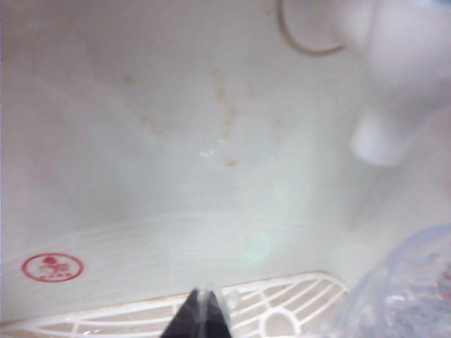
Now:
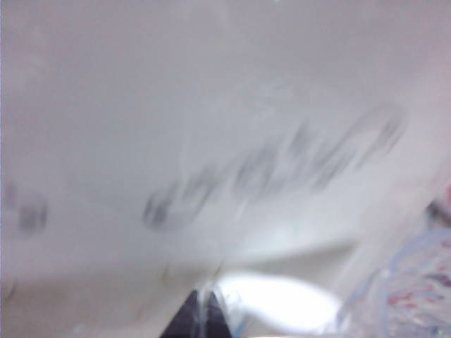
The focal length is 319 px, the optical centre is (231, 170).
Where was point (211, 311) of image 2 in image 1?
on the gripper
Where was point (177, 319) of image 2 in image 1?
on the gripper
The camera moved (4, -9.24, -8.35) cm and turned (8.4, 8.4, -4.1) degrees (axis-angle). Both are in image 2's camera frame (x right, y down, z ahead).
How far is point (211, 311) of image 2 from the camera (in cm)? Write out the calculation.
In image 1: it moves with the camera, so can't triangulate
Estimated depth ~ 8.5 cm
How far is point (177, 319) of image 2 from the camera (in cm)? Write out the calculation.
In image 1: it moves with the camera, so can't triangulate
Estimated depth ~ 8.2 cm
